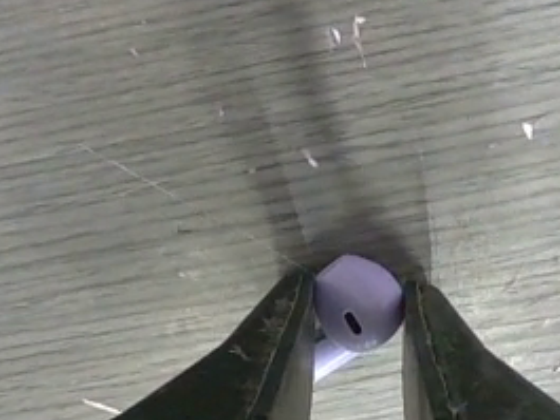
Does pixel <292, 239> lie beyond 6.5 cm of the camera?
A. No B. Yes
B

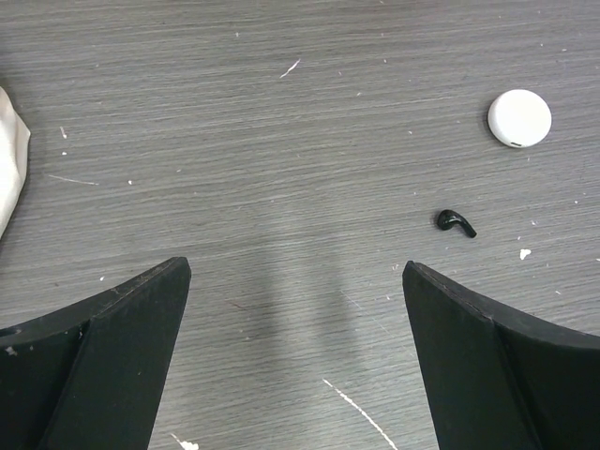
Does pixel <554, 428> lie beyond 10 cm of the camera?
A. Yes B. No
B

